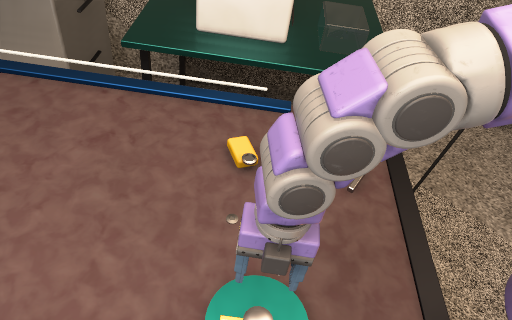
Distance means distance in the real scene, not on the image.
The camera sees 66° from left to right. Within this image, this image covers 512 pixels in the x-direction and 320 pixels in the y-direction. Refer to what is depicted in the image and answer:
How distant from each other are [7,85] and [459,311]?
1874 millimetres

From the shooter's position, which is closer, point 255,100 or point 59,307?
point 59,307

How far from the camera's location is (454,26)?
32.7cm

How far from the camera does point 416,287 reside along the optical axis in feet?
2.511

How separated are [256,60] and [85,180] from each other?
0.872 m

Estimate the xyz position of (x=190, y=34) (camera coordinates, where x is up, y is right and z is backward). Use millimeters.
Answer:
(514, -268, -1607)

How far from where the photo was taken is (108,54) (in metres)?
2.416

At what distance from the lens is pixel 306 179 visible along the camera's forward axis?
0.363 meters

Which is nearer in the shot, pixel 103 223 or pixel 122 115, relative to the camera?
pixel 103 223

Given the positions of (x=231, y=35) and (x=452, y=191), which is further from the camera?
(x=452, y=191)

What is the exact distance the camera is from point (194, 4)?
1.817 metres

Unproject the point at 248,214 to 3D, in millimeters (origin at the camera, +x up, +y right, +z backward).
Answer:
(-66, -9, -477)

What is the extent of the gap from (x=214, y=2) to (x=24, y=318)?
126.8cm

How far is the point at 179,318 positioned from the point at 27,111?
27.05 inches

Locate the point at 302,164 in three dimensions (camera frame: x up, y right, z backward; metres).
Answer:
(-0.004, 0.043, -0.361)

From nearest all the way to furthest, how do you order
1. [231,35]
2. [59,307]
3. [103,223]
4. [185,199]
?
[59,307], [103,223], [185,199], [231,35]

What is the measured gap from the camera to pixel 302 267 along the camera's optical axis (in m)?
0.511

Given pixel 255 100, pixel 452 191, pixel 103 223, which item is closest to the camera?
pixel 103 223

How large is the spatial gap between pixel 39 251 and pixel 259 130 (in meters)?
0.584

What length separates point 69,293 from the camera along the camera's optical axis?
681 millimetres

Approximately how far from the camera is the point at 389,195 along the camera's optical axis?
0.943 meters

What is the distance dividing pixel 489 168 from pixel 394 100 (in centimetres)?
247.7

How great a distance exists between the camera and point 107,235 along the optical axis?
77.3 cm
